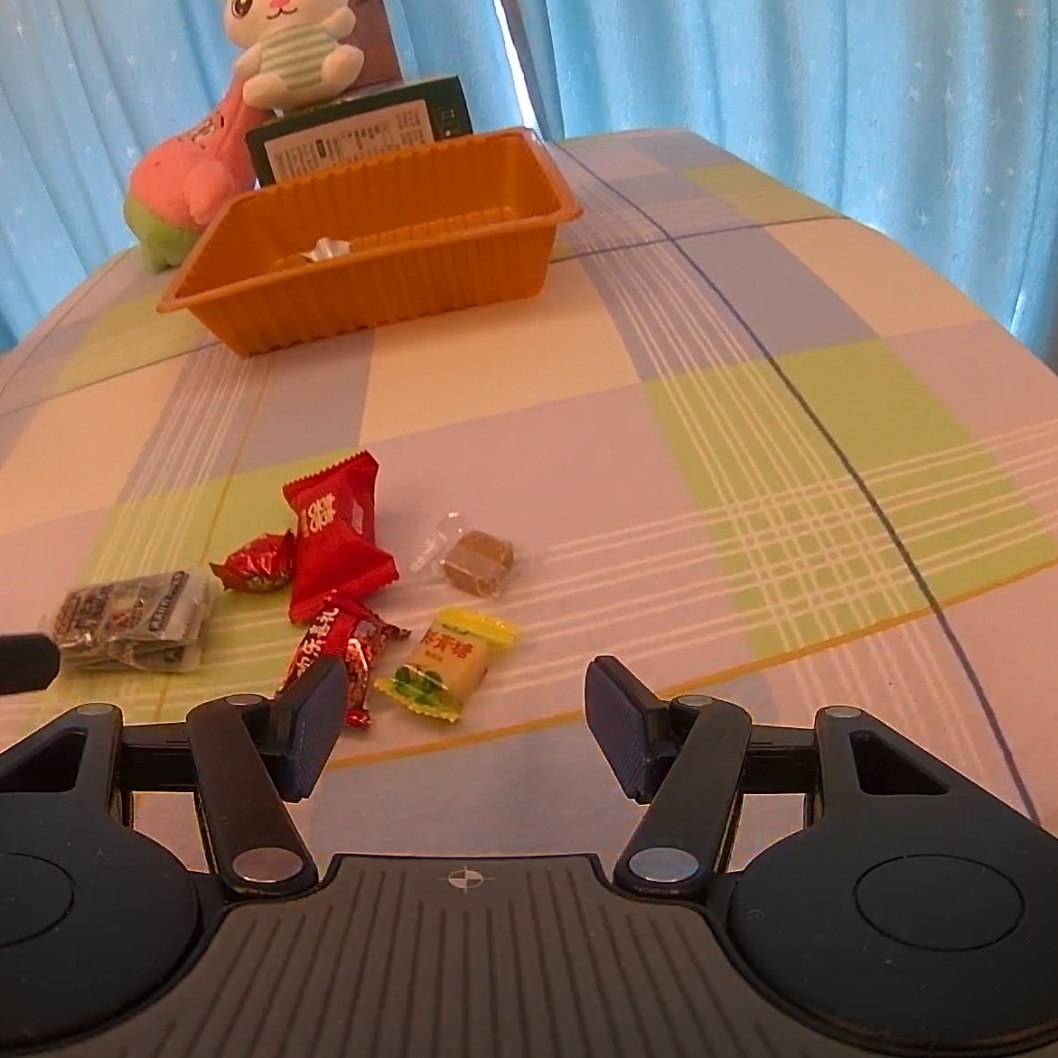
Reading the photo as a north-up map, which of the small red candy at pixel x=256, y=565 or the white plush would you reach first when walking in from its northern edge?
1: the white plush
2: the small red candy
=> 1
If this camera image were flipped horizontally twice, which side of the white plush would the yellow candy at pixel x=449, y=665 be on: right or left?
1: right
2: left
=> 1
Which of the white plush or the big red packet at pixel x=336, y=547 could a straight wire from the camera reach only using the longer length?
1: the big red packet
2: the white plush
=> 2
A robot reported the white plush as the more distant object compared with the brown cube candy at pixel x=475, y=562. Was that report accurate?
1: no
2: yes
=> 2
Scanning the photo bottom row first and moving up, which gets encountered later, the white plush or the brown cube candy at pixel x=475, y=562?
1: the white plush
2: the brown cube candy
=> 1
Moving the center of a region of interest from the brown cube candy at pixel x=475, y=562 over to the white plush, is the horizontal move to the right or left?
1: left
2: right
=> 1
